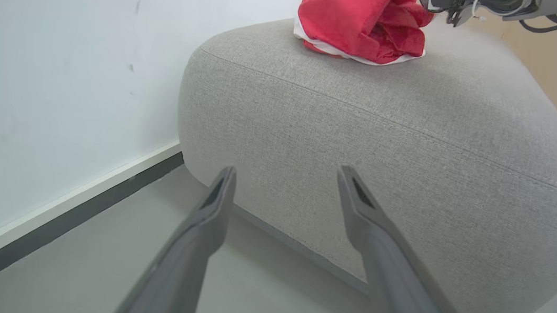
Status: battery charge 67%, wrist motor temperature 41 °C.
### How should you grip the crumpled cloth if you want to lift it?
Pinch a raised fold, then lift gently.

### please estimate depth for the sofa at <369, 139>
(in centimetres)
27.3 cm

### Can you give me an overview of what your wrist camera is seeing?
A large, rounded piece of grey upholstered furniture fills much of the view, with a crumpled red and white cloth on top. To the left is a pale wall that meets a smooth grey floor. Two dark gripper fingers reach in from the bottom, and part of some mechanical-looking equipment shows at the top right.

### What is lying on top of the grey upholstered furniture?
A crumpled red and white cloth.

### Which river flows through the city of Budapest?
The Danube.

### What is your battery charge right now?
67%

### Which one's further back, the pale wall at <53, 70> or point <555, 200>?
the pale wall at <53, 70>

